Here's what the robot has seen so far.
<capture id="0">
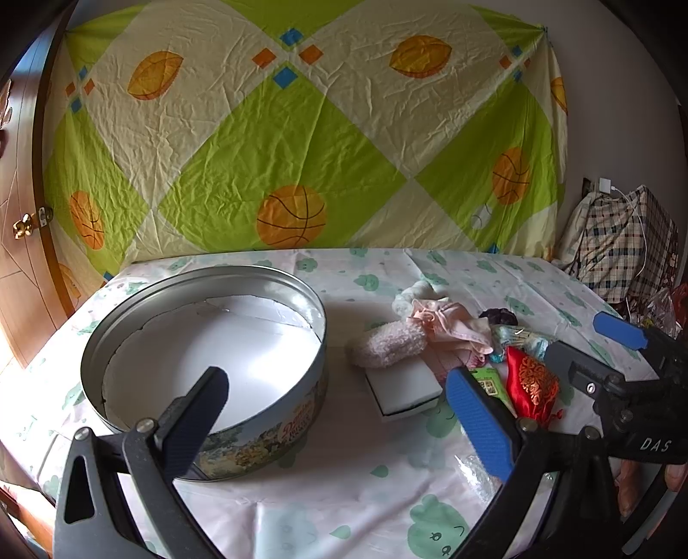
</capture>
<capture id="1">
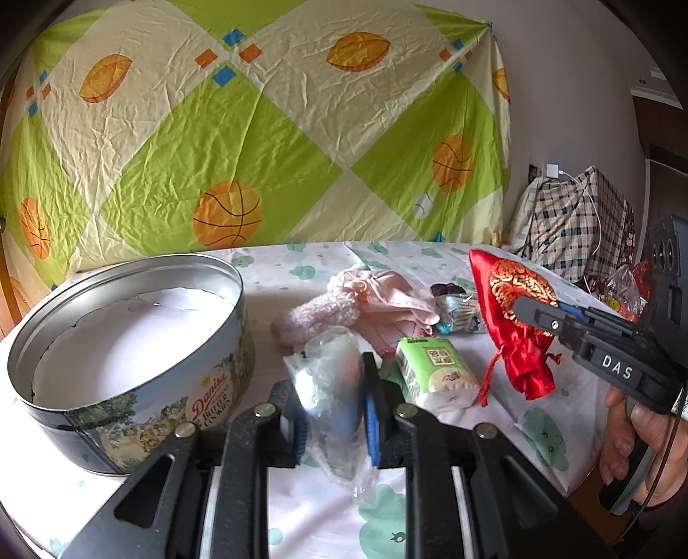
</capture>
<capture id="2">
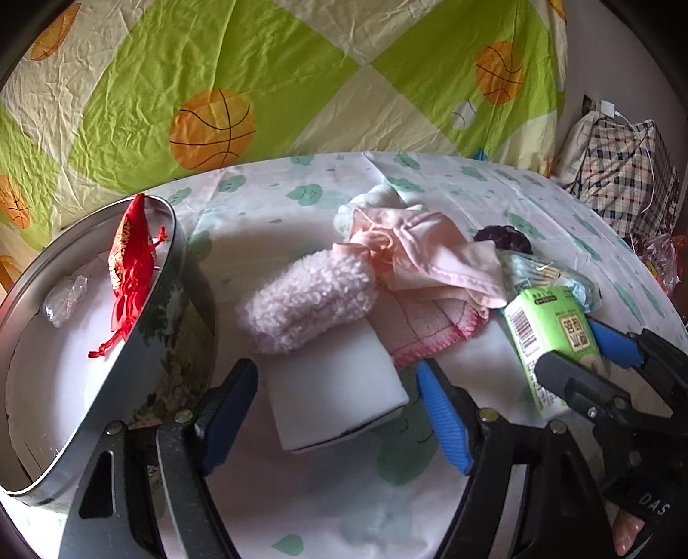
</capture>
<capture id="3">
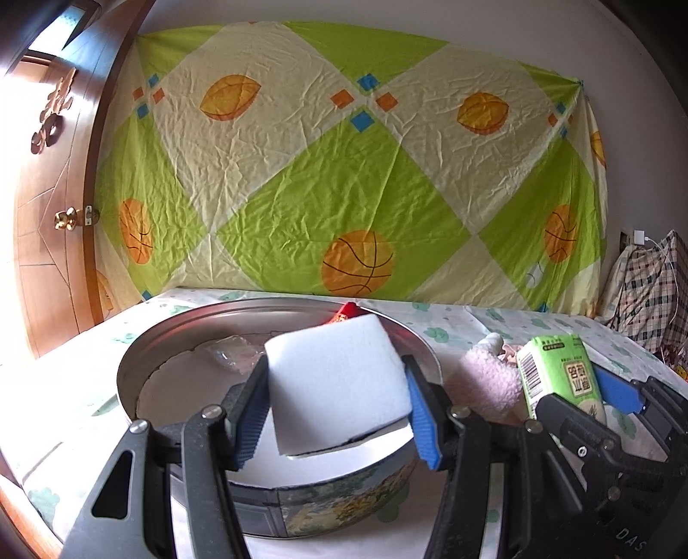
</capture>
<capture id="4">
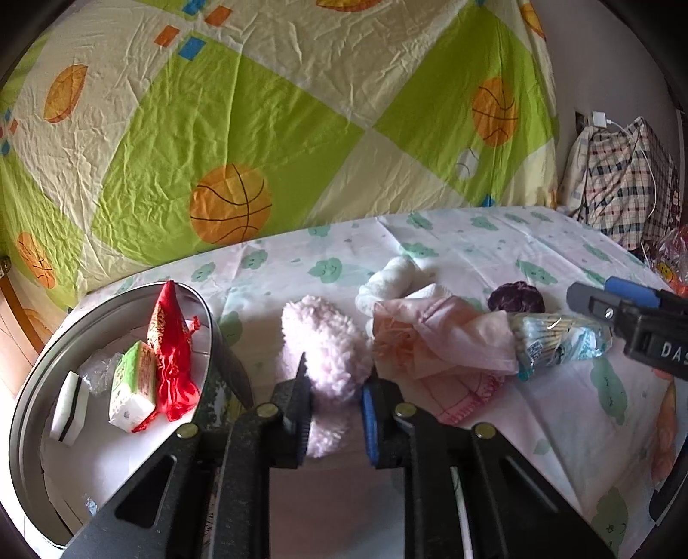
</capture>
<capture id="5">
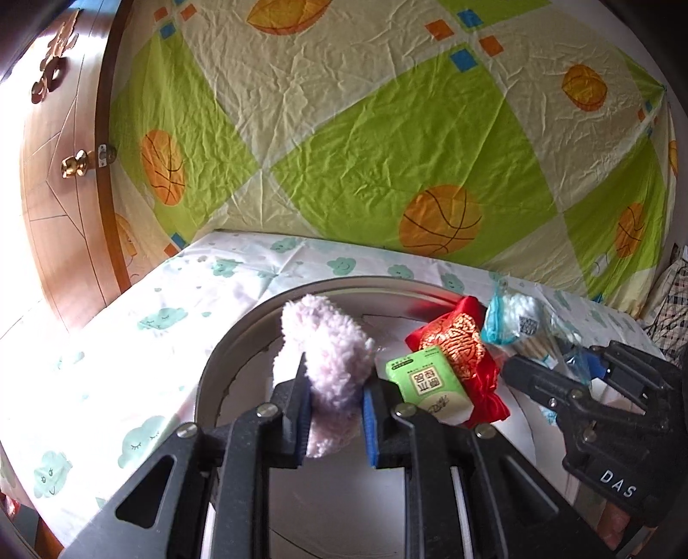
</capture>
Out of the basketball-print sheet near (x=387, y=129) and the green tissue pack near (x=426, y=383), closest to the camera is the green tissue pack.
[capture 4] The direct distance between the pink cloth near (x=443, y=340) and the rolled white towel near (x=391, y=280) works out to 110 millimetres.
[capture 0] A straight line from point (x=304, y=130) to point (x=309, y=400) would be 455 millimetres long.
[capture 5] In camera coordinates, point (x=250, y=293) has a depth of 326 millimetres.
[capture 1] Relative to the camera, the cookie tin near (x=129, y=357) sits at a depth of 196 millimetres.
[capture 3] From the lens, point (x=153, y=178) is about 464 millimetres away.
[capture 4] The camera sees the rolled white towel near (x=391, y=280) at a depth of 243 millimetres.
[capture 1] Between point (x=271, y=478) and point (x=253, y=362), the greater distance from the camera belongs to point (x=253, y=362).
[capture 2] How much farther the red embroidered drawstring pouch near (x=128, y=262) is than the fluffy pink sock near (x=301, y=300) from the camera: 35 millimetres.
